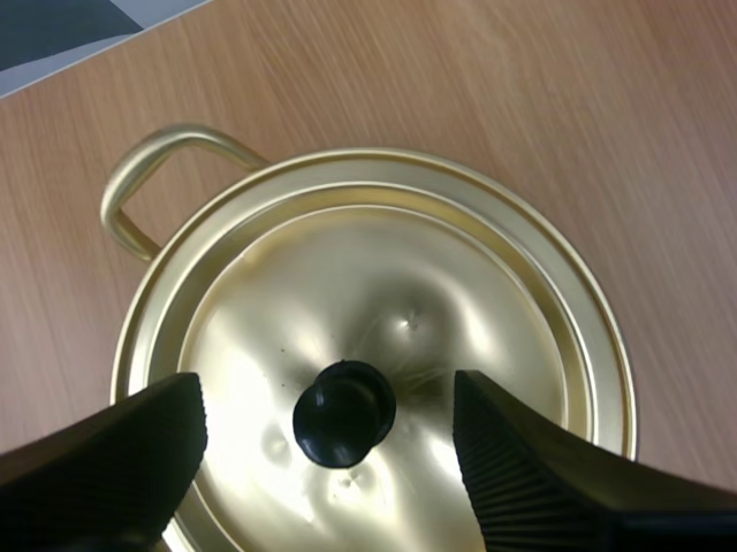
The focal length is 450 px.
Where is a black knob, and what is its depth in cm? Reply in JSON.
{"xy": [343, 413], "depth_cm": 11.8}
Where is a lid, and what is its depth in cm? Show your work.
Pixel: (395, 261)
Edges: (119, 350), (624, 350)
Span in pixels = 624 − 119 = 505 px
Physical span ≈ 17.0 cm
Depth = focal length × physical span / span in pixels = 450 × 17.0 / 505 = 15.1 cm
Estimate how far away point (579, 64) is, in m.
0.209
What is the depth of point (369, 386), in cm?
12.8
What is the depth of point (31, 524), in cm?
6.2
